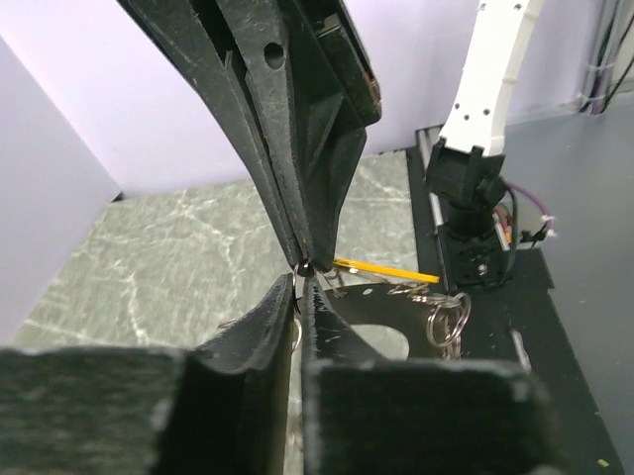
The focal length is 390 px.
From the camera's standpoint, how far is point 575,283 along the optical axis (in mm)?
464

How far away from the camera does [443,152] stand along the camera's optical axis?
46.9 centimetres

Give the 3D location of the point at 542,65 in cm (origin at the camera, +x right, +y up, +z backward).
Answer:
(39.5, 30.4, -66.8)

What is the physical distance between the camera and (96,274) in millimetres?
745

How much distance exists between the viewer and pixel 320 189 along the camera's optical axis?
15.9 centimetres

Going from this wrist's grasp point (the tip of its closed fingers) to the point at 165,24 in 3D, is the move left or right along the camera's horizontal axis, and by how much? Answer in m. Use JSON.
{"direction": "left", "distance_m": 0.048}

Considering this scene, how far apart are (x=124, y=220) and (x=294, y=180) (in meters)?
0.823

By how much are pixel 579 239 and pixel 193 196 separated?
27.69 inches

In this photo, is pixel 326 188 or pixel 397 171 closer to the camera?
pixel 326 188

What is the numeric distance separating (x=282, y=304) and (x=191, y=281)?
0.584m

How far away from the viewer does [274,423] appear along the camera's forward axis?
0.224ft

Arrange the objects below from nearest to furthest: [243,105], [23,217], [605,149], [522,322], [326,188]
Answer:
1. [243,105]
2. [326,188]
3. [522,322]
4. [605,149]
5. [23,217]

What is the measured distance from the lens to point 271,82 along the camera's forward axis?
0.137 metres

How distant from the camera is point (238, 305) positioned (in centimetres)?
59.3

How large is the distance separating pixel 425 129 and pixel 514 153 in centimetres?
18.5

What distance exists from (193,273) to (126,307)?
127mm

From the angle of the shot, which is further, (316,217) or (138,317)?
(138,317)

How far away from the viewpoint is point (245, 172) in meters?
0.890

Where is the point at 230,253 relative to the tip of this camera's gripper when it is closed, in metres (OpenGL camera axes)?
(-0.144, -0.007, -0.531)

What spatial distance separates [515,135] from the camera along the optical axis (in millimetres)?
686

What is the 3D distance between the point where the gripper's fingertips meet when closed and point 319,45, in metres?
0.096

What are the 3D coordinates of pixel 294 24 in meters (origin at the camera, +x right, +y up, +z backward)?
(-0.008, 0.082, -0.146)

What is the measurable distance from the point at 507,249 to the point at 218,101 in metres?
0.479

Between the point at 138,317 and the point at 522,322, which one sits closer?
the point at 522,322

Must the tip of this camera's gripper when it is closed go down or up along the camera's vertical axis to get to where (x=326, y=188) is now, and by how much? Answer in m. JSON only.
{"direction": "up", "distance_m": 0.040}

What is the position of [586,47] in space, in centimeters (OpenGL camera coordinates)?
(44.9, 31.8, -63.5)

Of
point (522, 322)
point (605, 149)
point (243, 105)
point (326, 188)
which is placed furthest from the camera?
point (605, 149)
